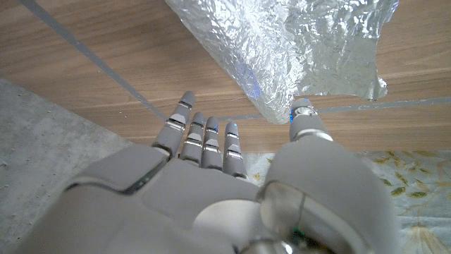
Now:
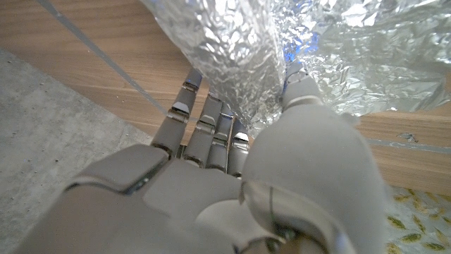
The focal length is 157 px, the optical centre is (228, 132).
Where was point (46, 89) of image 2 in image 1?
[53, 116]
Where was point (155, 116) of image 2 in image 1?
[155, 125]
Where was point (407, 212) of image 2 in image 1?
[390, 171]
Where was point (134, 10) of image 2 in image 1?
[143, 30]
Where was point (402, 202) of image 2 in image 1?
[384, 163]
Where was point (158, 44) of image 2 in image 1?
[162, 54]
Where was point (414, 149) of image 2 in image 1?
[377, 108]
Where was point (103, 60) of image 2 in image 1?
[111, 77]
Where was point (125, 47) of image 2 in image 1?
[132, 62]
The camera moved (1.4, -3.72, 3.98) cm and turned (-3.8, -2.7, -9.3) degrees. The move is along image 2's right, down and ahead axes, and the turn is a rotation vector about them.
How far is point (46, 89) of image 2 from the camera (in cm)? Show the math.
Same point in image 1: (53, 116)
Lens distortion: small
With the camera's turn undone = (53, 116) rotated by (3.8, 2.7, 9.3) degrees = (72, 80)
Parallax in x = 72 − 46 = 26 px
Pixels from centre = 72 − 228 = -156 px
Depth = (focal length × move right − pixels from centre × move ahead) / parallax = (157 × 1.4 − (-156) × 3.98) / 26 = (219.8 − (-620.88)) / 26 = 840.68 / 26 = 32.3 cm
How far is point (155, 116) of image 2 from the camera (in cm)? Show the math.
Same point in image 1: (155, 125)
Lens distortion: small
With the camera's turn undone = (155, 125) rotated by (3.8, 2.7, 9.3) degrees = (166, 104)
Parallax in y = 104 − 116 = -12 px
Pixels from centre = 104 − 132 = -28 px
Depth = (focal length × move down − pixels from centre × move ahead) / parallax = (157 × (-3.72) − (-28) × 3.98) / (-12) = (-584.04 − (-111.44)) / (-12) = -472.6 / (-12) = 39.4 cm
